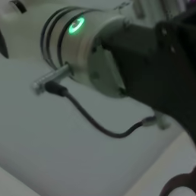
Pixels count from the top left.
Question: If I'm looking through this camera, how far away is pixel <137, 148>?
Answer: 85.2cm

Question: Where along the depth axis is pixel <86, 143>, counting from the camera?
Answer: 81.9cm

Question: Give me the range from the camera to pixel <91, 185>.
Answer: 84.6cm

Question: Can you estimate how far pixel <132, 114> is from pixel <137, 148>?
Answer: 6.9cm

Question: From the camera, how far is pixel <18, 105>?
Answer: 76.4cm

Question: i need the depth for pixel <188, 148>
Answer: 82.8cm

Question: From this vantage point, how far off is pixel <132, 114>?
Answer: 82.9cm

